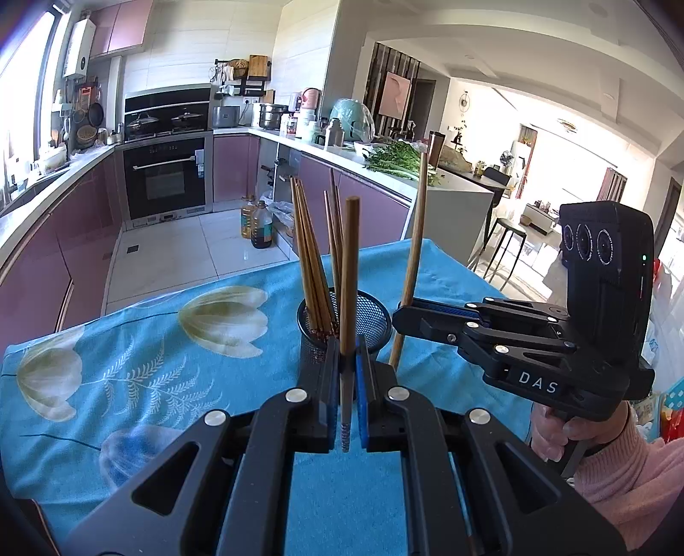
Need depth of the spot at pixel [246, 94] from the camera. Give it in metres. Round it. From the lens, the spot at pixel [246, 94] is about 2.13 m away.
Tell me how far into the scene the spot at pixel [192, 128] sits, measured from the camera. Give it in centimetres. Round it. The camera is separated from the spot at pixel [192, 128] by 176 cm.
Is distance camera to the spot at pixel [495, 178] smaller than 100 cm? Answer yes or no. no
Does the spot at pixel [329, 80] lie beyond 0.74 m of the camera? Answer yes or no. yes
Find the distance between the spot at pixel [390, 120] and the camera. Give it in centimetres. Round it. The depth of the spot at pixel [390, 120] is 337 cm.
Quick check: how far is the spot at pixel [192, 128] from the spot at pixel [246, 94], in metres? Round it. The straight-line distance between the spot at pixel [192, 128] and the spot at pixel [246, 94] is 0.77 m.
